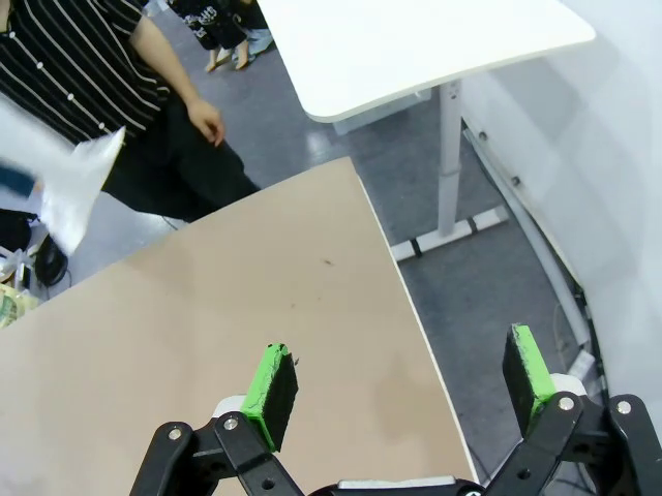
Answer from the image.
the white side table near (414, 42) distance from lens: 24 inches.
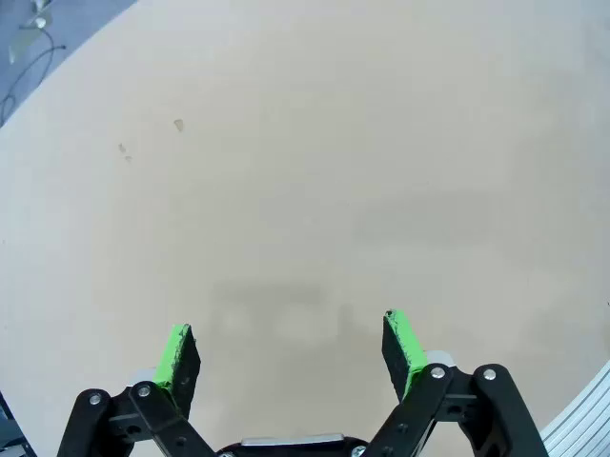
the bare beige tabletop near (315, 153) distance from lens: 10 inches.
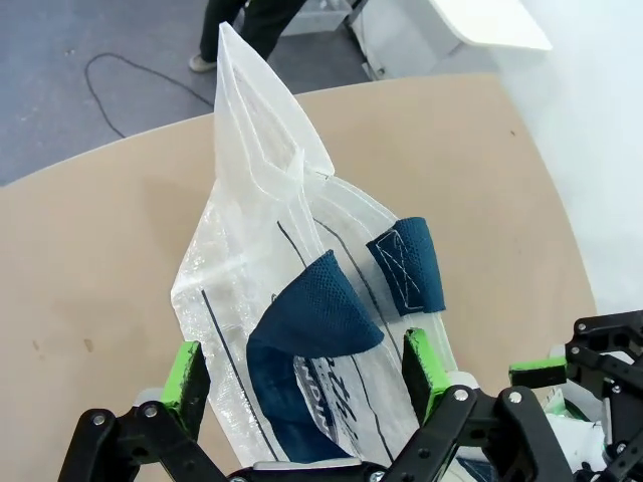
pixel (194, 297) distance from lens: 13 inches.
